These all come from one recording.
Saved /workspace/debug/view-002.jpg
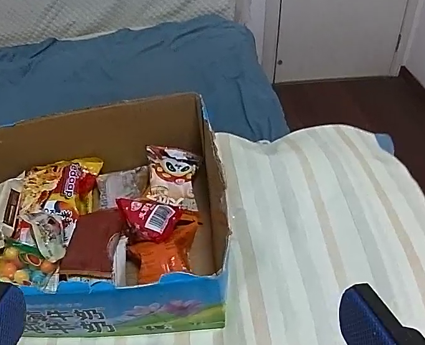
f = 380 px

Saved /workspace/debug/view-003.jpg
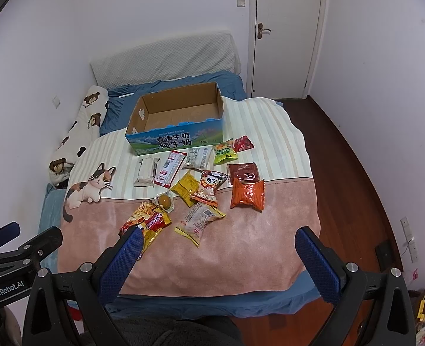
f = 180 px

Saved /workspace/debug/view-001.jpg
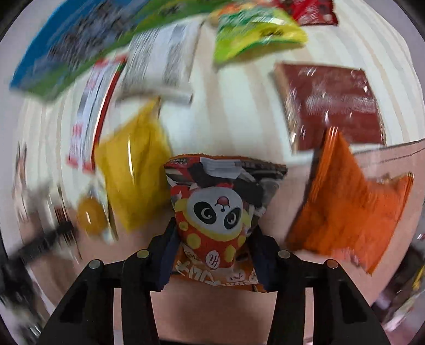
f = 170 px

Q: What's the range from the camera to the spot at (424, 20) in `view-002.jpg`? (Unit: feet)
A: 6 ft
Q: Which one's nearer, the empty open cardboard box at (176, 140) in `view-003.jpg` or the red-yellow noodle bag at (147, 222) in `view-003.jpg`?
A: The red-yellow noodle bag
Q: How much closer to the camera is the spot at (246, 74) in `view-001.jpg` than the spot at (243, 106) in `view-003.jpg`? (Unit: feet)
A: 2 ft
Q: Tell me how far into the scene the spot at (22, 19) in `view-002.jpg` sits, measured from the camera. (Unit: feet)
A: 5 ft
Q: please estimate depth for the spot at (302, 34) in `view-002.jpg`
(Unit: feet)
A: 6 ft
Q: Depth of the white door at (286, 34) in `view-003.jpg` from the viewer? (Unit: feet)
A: 5 ft
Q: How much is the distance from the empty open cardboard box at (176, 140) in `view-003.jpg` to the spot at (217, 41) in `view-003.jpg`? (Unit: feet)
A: 5 ft
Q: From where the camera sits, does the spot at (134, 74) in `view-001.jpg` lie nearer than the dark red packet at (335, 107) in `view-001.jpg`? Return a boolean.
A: False
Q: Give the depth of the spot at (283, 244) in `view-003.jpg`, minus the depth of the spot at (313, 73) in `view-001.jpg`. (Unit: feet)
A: 1 ft
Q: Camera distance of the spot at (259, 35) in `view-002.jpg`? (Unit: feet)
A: 6 ft
